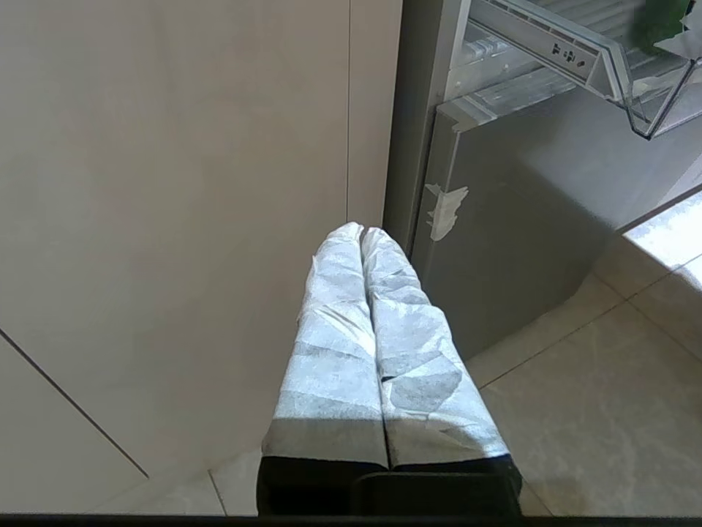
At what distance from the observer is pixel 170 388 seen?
0.76m

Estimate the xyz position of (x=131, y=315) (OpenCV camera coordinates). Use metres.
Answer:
(-0.279, 0.066, 0.593)

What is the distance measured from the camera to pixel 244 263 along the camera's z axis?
2.124 feet

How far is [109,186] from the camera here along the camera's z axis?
17.86 inches

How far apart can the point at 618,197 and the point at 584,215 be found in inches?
4.11

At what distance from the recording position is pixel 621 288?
1.44m

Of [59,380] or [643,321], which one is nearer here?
[59,380]

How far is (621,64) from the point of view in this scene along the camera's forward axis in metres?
0.47

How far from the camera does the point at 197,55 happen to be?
41.8cm

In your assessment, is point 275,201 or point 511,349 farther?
point 511,349

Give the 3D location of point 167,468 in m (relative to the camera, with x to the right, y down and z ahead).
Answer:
(-0.384, 0.428, 0.978)

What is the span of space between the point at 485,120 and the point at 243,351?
1.682 ft

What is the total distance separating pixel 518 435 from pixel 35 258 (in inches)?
43.21

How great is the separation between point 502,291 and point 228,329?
592 millimetres

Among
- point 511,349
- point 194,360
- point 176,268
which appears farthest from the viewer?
point 511,349

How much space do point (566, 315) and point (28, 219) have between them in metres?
1.32

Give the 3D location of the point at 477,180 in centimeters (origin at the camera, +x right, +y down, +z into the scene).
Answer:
(17.0, -11.4, 67.2)

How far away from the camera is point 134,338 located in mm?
629

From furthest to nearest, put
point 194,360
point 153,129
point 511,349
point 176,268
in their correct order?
point 511,349 → point 194,360 → point 176,268 → point 153,129

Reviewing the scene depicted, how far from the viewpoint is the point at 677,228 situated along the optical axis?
5.182ft

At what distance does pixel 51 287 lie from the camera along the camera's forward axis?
0.50 meters

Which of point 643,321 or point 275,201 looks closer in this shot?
point 275,201

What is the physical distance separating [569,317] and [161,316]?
1136 millimetres
